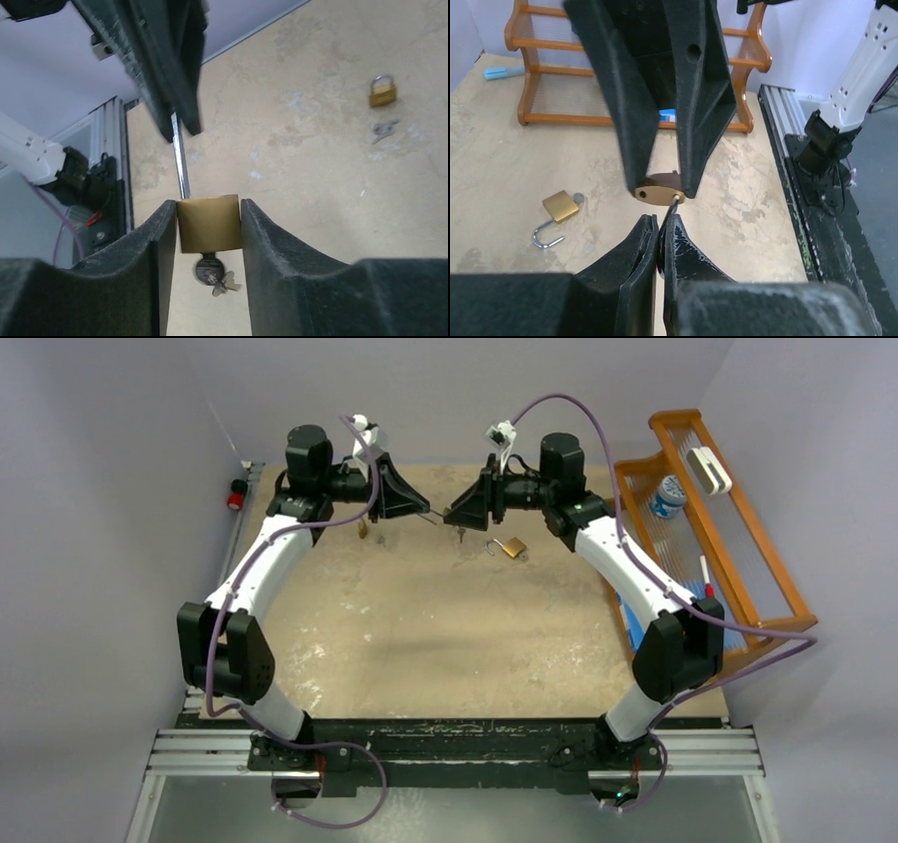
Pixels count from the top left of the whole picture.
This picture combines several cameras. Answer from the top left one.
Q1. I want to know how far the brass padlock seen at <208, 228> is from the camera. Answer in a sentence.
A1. The brass padlock seen at <208, 228> sits 14.1 centimeters from the camera.

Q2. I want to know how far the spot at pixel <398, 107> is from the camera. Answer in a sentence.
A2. The spot at pixel <398, 107> sits 44.6 centimeters from the camera.

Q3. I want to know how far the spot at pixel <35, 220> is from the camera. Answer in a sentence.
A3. The spot at pixel <35, 220> sits 70.2 centimeters from the camera.

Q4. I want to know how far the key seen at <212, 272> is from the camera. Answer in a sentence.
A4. The key seen at <212, 272> sits 14.2 centimeters from the camera.

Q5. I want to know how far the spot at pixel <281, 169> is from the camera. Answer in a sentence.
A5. The spot at pixel <281, 169> sits 48.4 centimeters from the camera.

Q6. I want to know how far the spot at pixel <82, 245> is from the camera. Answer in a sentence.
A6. The spot at pixel <82, 245> sits 58.5 centimeters from the camera.

